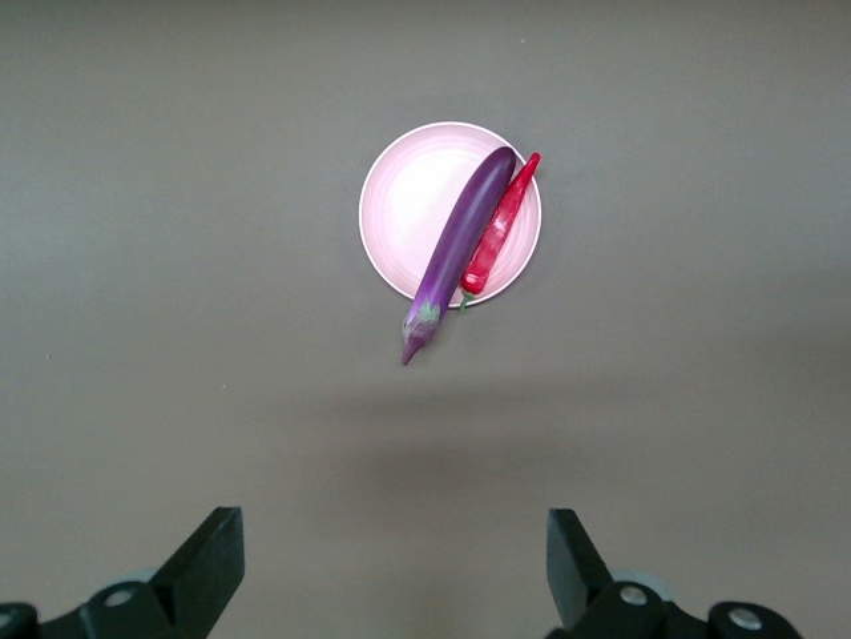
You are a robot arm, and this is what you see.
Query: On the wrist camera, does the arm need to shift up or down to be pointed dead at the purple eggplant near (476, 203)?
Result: up
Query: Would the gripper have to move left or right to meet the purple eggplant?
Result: right
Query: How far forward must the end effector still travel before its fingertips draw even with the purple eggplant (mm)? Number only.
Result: 370
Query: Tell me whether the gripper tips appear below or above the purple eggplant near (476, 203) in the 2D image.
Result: below
